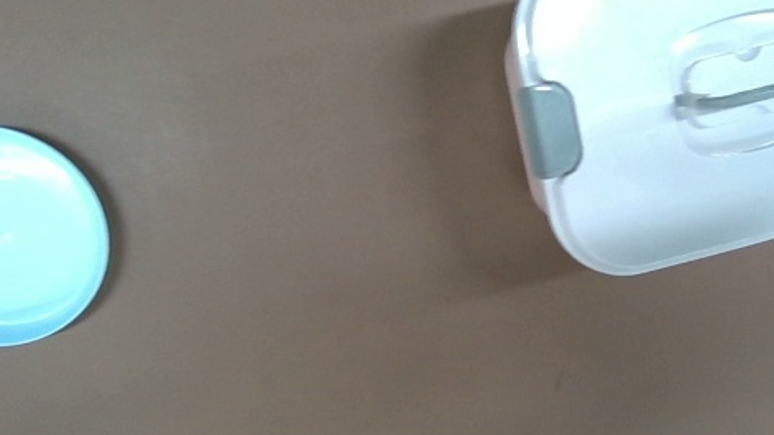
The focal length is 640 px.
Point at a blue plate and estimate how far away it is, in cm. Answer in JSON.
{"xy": [12, 220], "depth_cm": 53.4}
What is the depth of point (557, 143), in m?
0.440
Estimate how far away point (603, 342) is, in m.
0.643
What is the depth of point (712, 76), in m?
0.452
